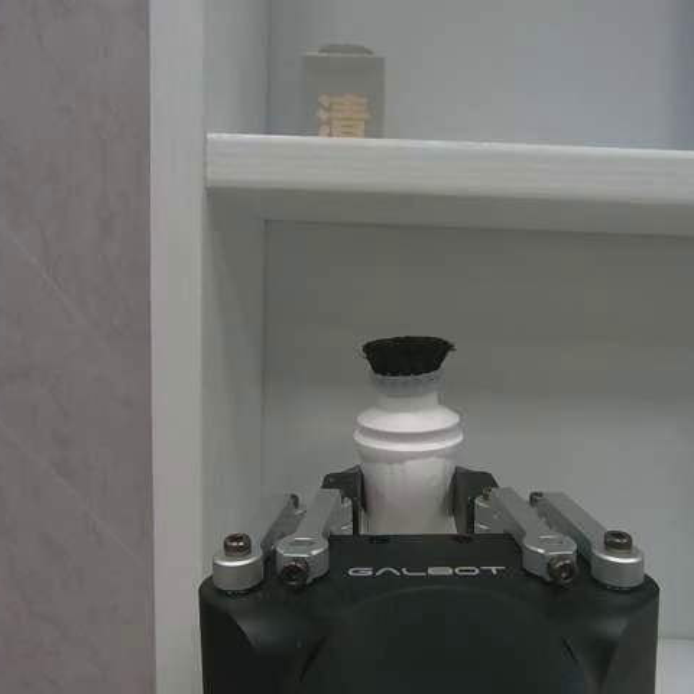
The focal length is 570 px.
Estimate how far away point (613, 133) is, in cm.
26.8
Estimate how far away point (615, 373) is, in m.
0.282
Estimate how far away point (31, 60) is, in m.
0.279
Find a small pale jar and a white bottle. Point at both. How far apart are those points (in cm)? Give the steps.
Small pale jar: at (343, 96), depth ≈ 21.4 cm
White bottle: at (408, 450), depth ≈ 20.9 cm
Gap across the image ≈ 13.6 cm
Depth gap = 21.4 - 20.9 = 0.5 cm
Straight-line distance = √(gap across the image² + depth gap²) = √(13.6² + 0.5²) = 13.6 cm
